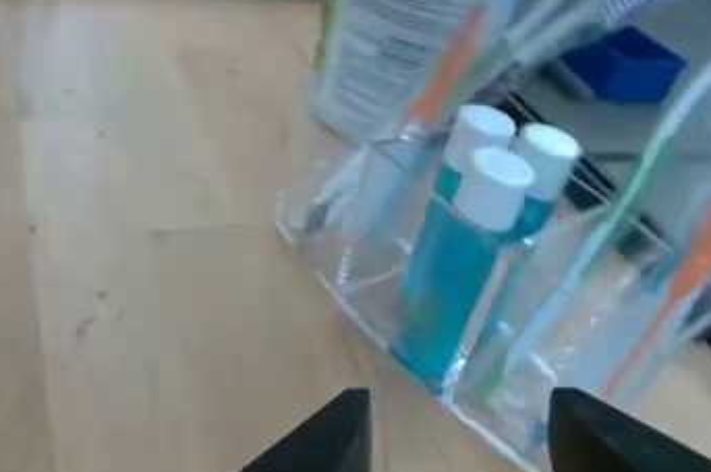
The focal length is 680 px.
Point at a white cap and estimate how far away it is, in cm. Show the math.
Position in the image: (500, 179)
Edge pixels: (478, 224), (509, 152)
Size in the image = √((509 − 478)² + (224 − 152)²) = 78 px
True size ≈ 2.7 cm
Distance from the camera = focal length × true size ÷ size in the image = 680 × 2.7 ÷ 78 = 23.5 cm
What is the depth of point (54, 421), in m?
0.223
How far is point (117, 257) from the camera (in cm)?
28.7
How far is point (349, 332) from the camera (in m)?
0.289
